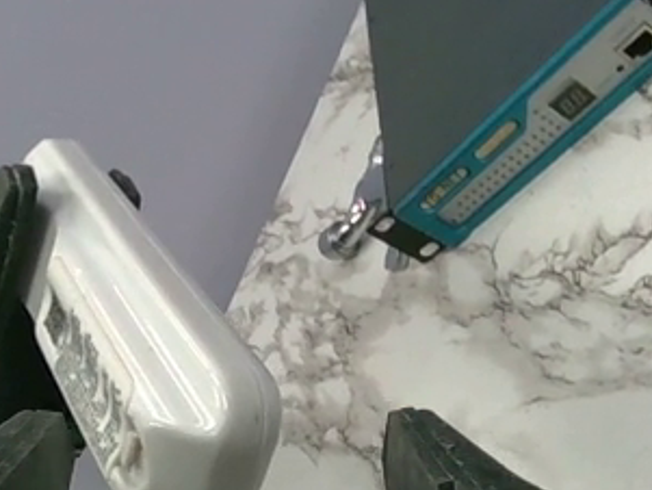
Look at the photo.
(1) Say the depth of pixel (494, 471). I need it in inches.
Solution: Its depth is about 4 inches.
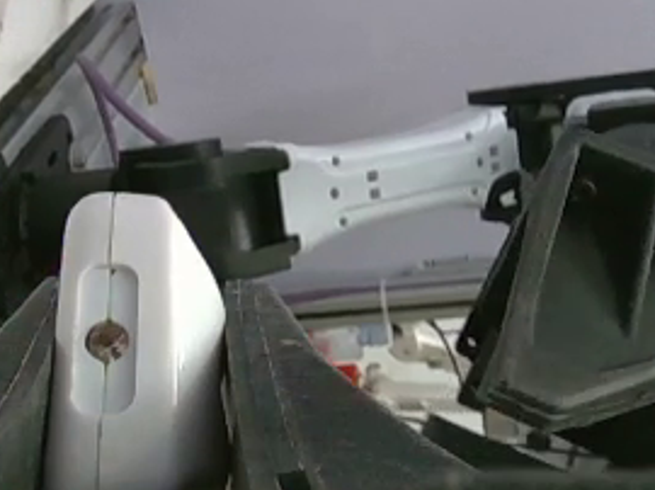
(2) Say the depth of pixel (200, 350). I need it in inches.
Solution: Its depth is about 4 inches.
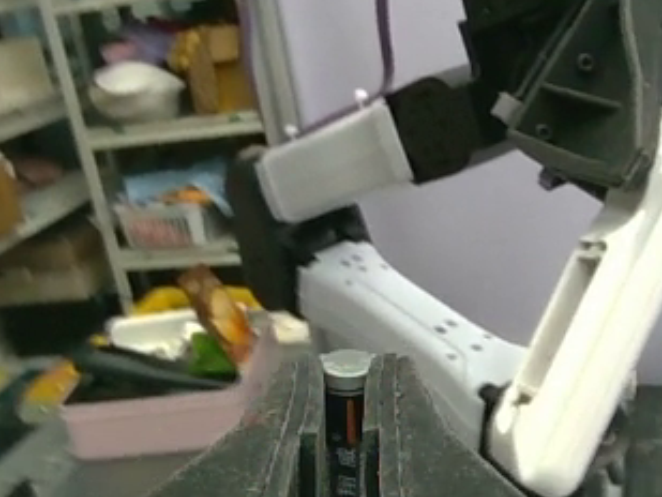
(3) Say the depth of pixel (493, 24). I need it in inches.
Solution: Its depth is about 16 inches.
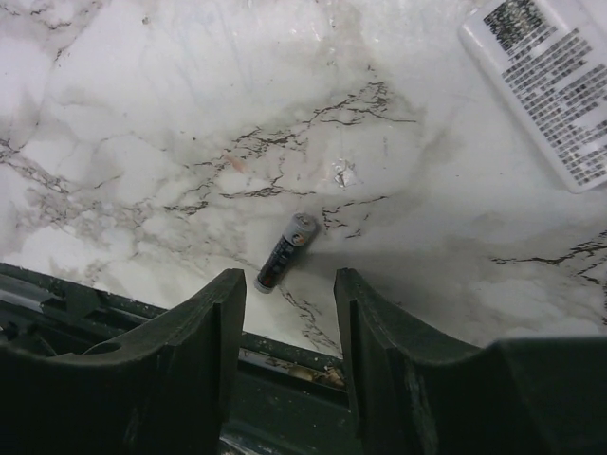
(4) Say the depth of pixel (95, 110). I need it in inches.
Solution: Its depth is about 7 inches.
